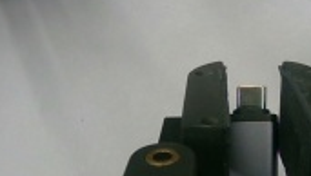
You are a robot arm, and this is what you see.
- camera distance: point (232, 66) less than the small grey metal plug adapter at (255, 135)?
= No
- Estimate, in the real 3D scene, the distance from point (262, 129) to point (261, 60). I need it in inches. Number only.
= 3.4
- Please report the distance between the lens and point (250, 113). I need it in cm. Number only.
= 9.5
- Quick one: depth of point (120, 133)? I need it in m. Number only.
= 0.192
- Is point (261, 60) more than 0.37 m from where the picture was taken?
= No
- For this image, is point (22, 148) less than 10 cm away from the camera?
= No
